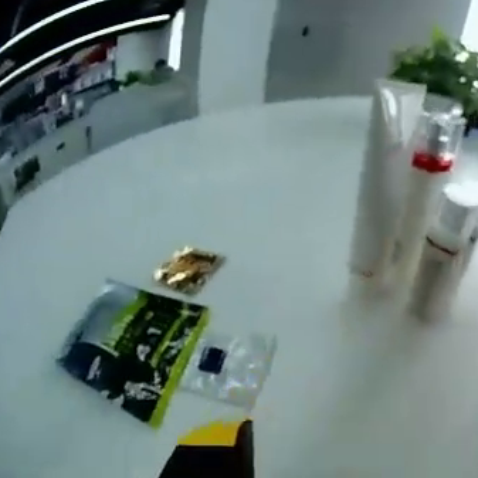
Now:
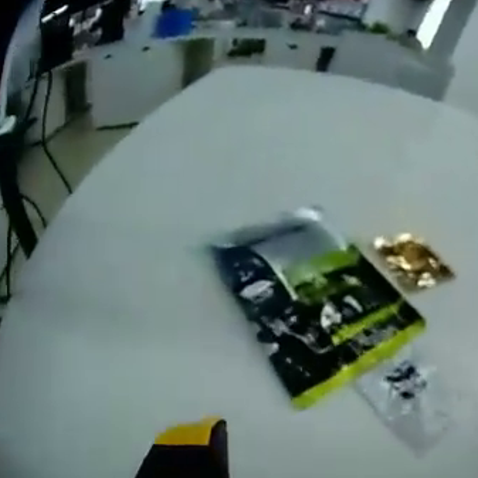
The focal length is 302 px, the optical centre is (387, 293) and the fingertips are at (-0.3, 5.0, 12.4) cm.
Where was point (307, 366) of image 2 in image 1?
[147, 396]
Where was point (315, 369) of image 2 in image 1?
[152, 394]
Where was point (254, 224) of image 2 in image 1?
[76, 323]
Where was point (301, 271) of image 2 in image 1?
[114, 332]
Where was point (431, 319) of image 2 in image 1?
[214, 304]
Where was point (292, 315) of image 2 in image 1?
[123, 367]
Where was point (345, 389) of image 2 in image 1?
[177, 394]
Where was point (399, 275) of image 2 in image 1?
[180, 288]
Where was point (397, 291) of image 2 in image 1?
[181, 300]
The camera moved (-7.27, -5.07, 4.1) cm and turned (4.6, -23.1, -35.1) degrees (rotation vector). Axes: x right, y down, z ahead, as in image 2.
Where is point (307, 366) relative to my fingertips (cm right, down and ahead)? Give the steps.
Match in image 1: (147, 396)
Lens distortion: too large to triangulate
Estimated depth ~ 18.1 cm
Right of the camera ~ -5.0 cm
Down from the camera ~ 4.6 cm
From the fingertips = (right, down, depth) - fingertips = (-5.0, 4.6, 18.1) - (-0.3, 5.0, 12.4) = (-4.7, -0.4, 5.7) cm
Would the fingertips close on that exact spot? no
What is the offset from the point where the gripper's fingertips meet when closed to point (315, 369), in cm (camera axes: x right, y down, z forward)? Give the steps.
Match in image 1: (152, 394)
Lens distortion: too large to triangulate
Estimated depth ~ 18.2 cm
Right of the camera ~ -4.5 cm
Down from the camera ~ 4.8 cm
From the fingertips = (right, down, depth) - fingertips = (-4.5, 4.8, 18.2) - (-0.3, 5.0, 12.4) = (-4.2, -0.2, 5.8) cm
Would the fingertips close on that exact spot? no
